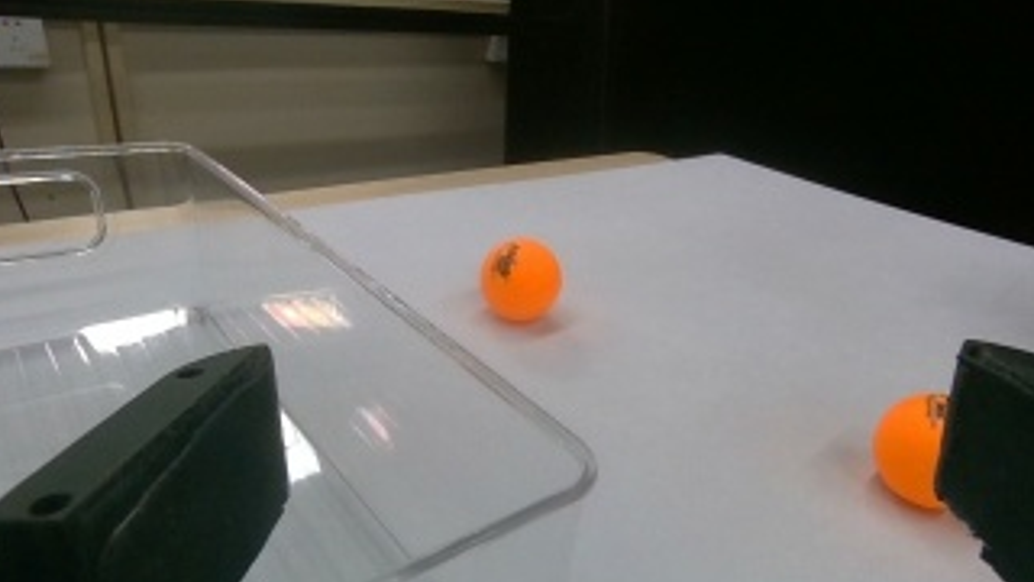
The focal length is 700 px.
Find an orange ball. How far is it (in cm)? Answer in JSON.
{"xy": [909, 434], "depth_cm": 23.8}
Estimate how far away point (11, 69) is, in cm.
121.6
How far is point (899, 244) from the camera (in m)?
0.526
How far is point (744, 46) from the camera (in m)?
1.197
